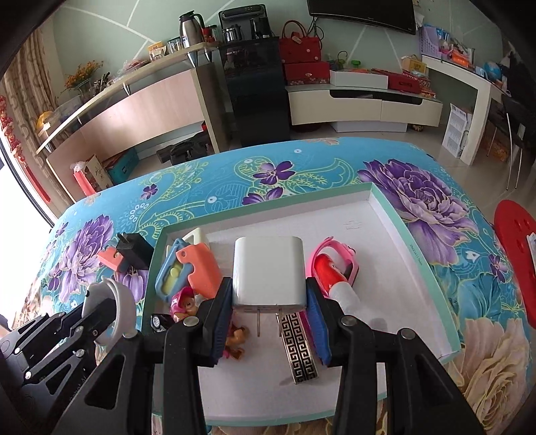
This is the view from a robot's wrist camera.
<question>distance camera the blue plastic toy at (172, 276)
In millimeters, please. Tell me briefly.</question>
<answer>The camera is 194mm from the blue plastic toy at (172, 276).</answer>
